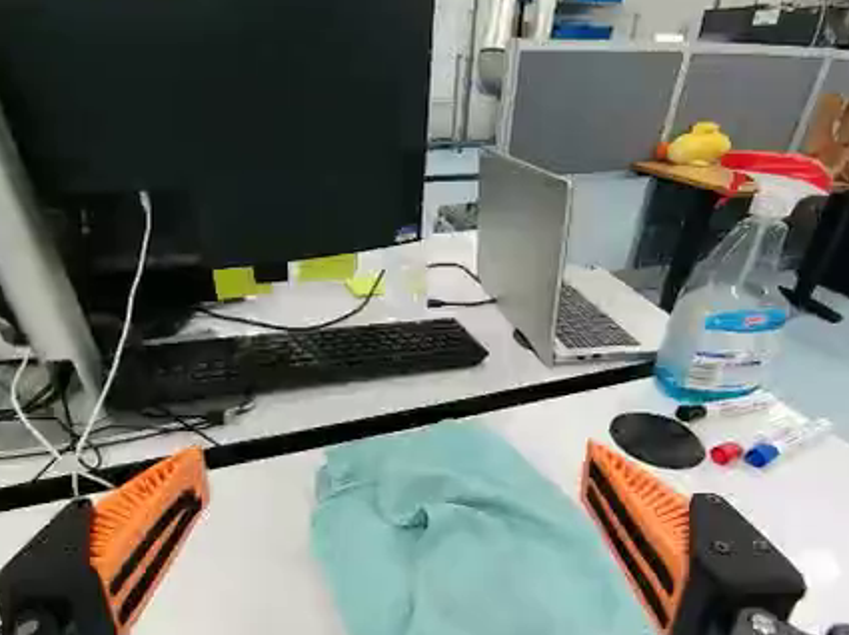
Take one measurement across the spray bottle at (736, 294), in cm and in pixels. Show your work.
Actual size: about 26.1 cm
Edge pixels: (701, 401), (782, 154)
Apparent size = sqrt((782 - 701)^2 + (401 - 154)^2) = 260 px
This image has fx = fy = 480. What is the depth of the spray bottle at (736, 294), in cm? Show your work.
Distance from the camera = focal length * actual size / apparent size = 480 * 26.1 / 260 = 48.2 cm
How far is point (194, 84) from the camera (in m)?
0.428
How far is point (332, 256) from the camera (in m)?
0.582
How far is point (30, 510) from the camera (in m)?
0.418
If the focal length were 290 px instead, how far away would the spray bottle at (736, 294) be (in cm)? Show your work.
Distance from the camera = focal length * actual size / apparent size = 290 * 26.1 / 260 = 29.1 cm
